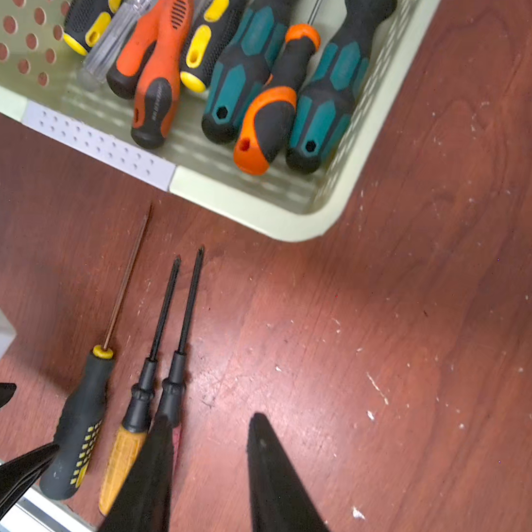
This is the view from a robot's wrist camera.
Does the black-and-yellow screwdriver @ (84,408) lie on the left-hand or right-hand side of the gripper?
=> left
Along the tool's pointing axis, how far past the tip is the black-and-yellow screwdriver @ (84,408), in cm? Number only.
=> 8.4
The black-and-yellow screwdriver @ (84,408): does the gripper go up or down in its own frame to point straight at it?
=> down
